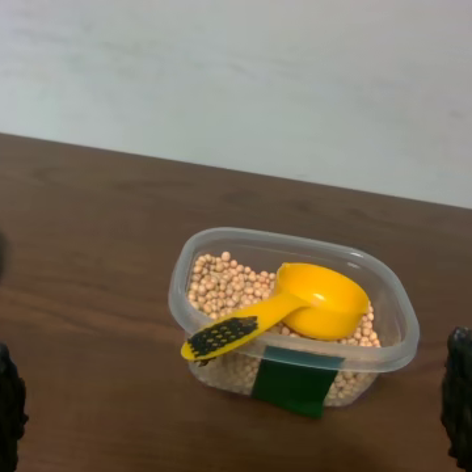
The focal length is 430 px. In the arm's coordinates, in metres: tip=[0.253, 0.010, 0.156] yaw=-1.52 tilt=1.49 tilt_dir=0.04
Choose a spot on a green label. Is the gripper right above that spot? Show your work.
Green label: pixel (291, 384)
Where the gripper would land: below the picture
Error right in the picture ≈ 0.060 m
Error up in the picture ≈ 0.123 m
Picture right, in the arm's axes = (cos(yaw), sin(yaw)) = (cos(-1.52), sin(-1.52)) = (0.051, -0.999)
Picture up, in the arm's axes = (-sin(yaw), cos(yaw)) = (0.999, 0.051)
Move = error right * picture right + error up * picture up = 0.060 * (0.051, -0.999) + 0.123 * (0.999, 0.051) = (0.126, -0.054) m
Goal = tip + move = (0.253, 0.010) + (0.126, -0.054) = (0.379, -0.044) m
Distance to move = sqrt(0.126^2 + (-0.054)^2) = 0.137 m
Lined up (within 0.02 m)? 0.137 >= 0.02, so no
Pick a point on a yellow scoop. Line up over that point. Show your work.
Yellow scoop: pixel (317, 302)
Where the gripper would land: below the picture
Error right in the picture ≈ 0.075 m
Error up in the picture ≈ 0.162 m
Picture right, in the arm's axes = (cos(yaw), sin(yaw)) = (cos(-1.52), sin(-1.52)) = (0.051, -0.999)
Picture up, in the arm's axes = (-sin(yaw), cos(yaw)) = (0.999, 0.051)
Move = error right * picture right + error up * picture up = 0.075 * (0.051, -0.999) + 0.162 * (0.999, 0.051) = (0.166, -0.067) m
Goal = tip + move = (0.253, 0.010) + (0.166, -0.067) = (0.419, -0.057) m
Distance to move = sqrt(0.166^2 + (-0.067)^2) = 0.179 m
Lined up before the move (within 0.02 m)? 0.179 >= 0.02, so no
